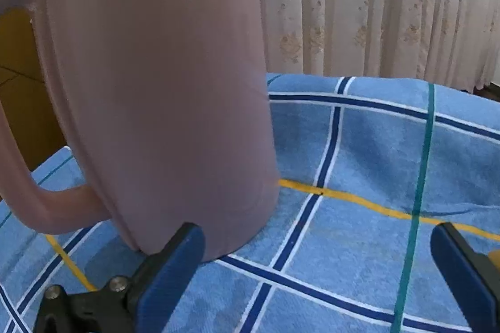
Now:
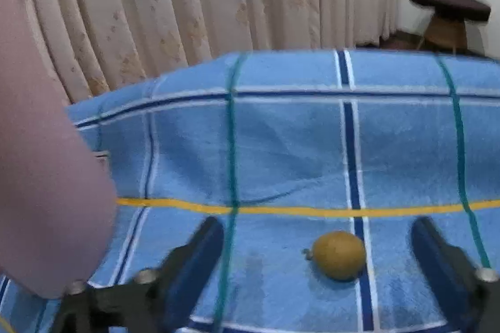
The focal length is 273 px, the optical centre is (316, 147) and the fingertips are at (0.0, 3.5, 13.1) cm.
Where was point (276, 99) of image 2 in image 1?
[466, 131]
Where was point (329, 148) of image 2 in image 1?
[497, 183]
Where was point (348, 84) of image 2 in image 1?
out of view
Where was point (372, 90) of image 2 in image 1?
out of view
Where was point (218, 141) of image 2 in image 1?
[412, 154]
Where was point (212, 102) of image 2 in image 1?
[411, 118]
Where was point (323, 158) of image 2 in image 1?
[491, 190]
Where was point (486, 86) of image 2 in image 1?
out of view
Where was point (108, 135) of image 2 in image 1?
[278, 115]
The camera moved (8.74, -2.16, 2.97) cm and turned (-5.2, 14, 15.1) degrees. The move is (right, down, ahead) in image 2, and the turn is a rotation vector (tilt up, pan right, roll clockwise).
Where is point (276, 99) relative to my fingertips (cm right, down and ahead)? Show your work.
In image 1: (466, 131)
Lens distortion: too large to triangulate
Depth by eye ≈ 17.8 cm
Right of the camera = (x - centre x) · depth / focal length = (276 - 316) · 17.8 / 273 = -2.6 cm
Down from the camera = (y - centre y) · depth / focal length = (99 - 147) · 17.8 / 273 = -3.1 cm
Offset = (right, down, depth) - fingertips = (-2.6, -3.1, 17.8) - (0.0, 3.5, 13.1) = (-2.6, -6.6, 4.7) cm
Between the fingers? no
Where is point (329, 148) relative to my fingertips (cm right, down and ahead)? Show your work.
In image 1: (497, 183)
Lens distortion: too large to triangulate
Depth by eye ≈ 17.8 cm
Right of the camera = (x - centre x) · depth / focal length = (329 - 316) · 17.8 / 273 = 0.8 cm
Down from the camera = (y - centre y) · depth / focal length = (148 - 147) · 17.8 / 273 = 0.1 cm
Offset = (right, down, depth) - fingertips = (0.8, 0.1, 17.8) - (0.0, 3.5, 13.1) = (0.8, -3.4, 4.7) cm
Between the fingers? no
